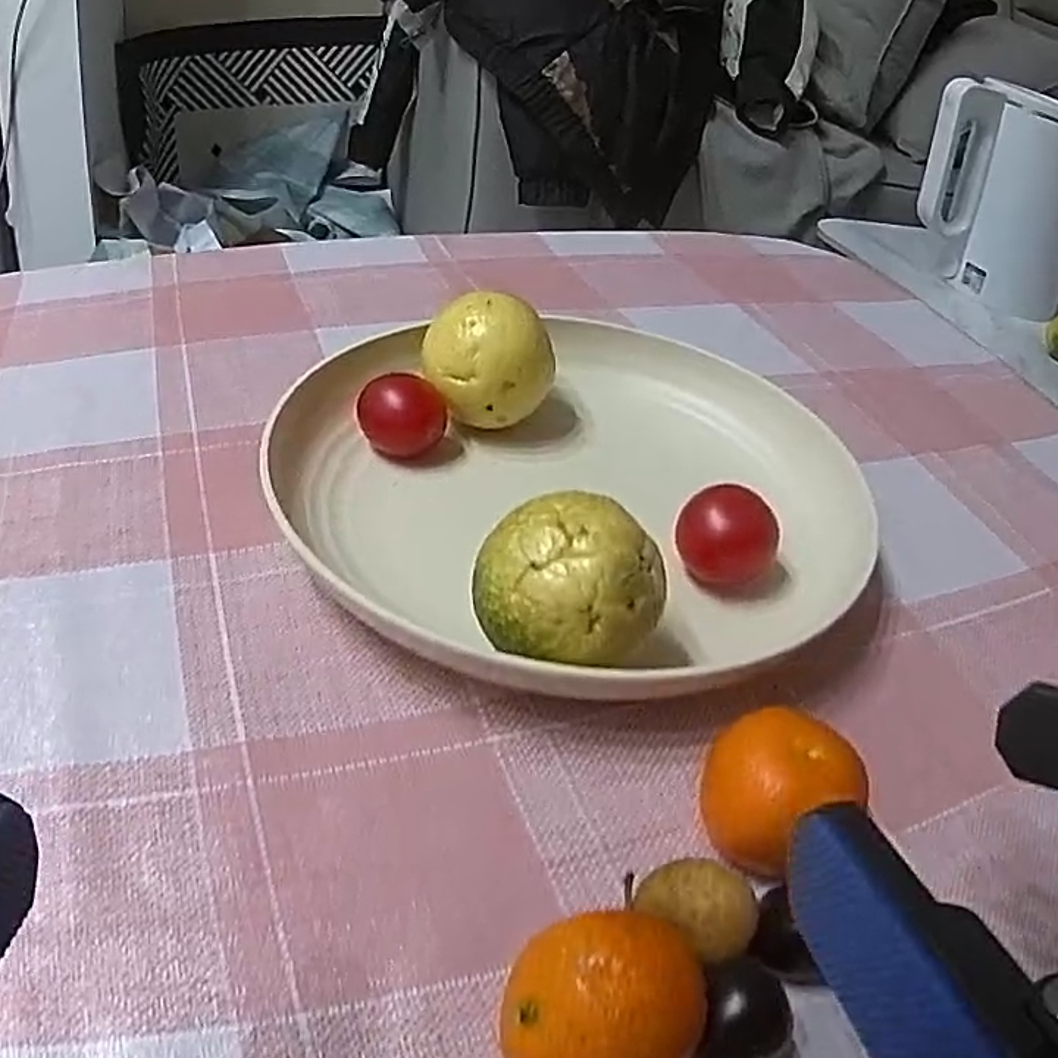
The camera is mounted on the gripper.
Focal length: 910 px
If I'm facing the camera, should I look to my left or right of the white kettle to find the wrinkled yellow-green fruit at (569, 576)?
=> right
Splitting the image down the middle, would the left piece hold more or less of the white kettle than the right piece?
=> less
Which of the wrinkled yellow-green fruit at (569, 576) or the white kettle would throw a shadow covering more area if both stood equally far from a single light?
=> the white kettle
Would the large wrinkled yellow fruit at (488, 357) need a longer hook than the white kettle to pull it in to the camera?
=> no
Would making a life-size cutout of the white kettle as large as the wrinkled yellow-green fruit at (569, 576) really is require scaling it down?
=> yes
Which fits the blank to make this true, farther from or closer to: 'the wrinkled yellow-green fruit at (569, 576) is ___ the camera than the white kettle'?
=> closer to
